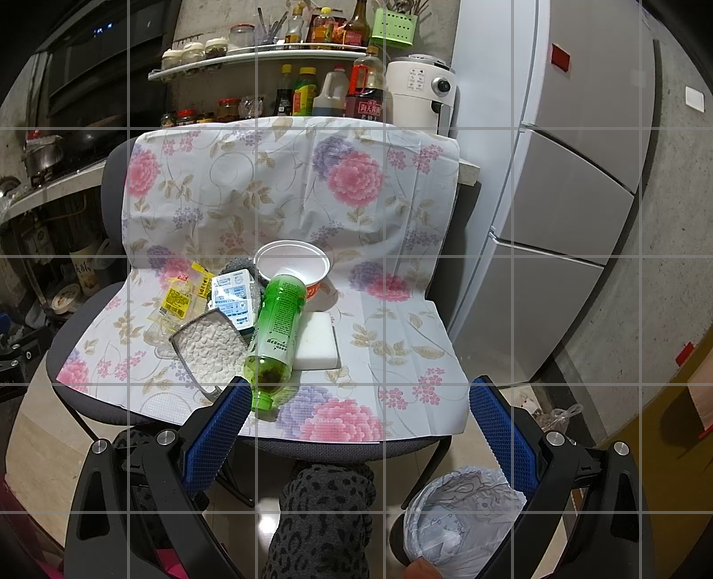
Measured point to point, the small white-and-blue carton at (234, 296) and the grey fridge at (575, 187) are 743 millimeters apart.
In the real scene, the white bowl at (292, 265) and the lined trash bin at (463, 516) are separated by 719 millimeters, point to point.
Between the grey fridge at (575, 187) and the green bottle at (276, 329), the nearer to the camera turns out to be the green bottle.
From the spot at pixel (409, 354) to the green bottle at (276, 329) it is 221 millimeters.
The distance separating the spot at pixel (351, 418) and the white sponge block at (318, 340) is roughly 128 millimeters.
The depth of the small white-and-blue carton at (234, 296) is 398 millimeters.
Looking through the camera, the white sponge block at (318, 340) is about 411 millimeters away.
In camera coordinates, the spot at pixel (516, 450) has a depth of 66 millimeters.
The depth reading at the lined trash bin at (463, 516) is 479 millimeters.
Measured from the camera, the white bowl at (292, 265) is 559 millimeters away.
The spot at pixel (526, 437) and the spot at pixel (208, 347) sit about 389 millimeters from each other.
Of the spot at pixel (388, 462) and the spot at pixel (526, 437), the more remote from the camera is the spot at pixel (388, 462).
